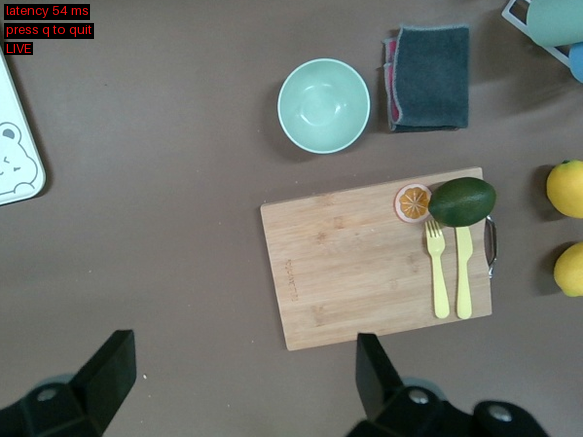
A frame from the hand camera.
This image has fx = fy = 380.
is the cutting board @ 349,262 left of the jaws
no
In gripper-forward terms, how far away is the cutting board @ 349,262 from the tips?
About 397 millimeters along the axis.
